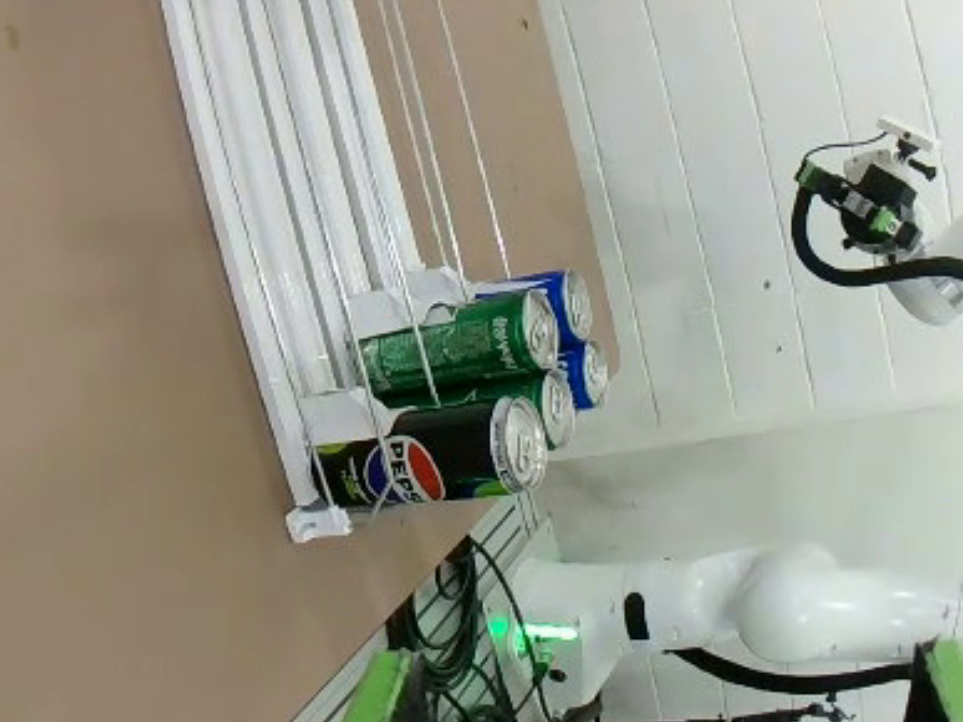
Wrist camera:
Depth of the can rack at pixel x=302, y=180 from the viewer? 570 mm
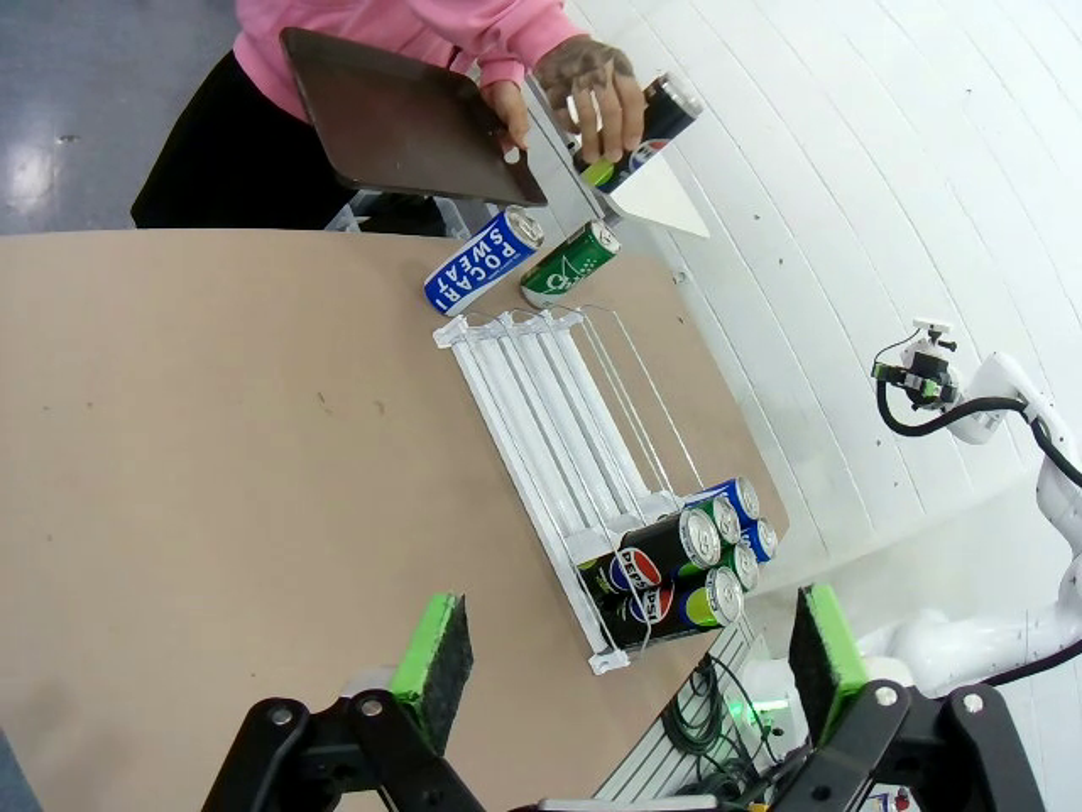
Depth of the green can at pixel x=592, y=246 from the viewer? 682 mm
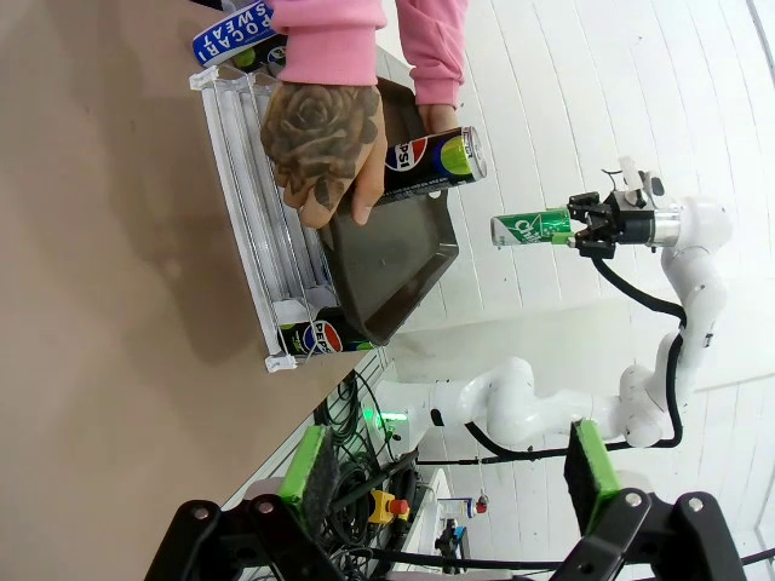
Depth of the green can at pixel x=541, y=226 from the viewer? 669 mm
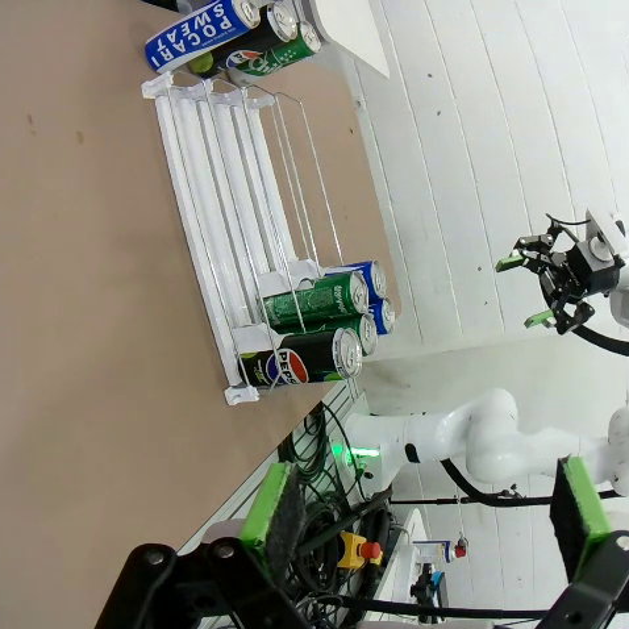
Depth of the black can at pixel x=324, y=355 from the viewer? 487 mm
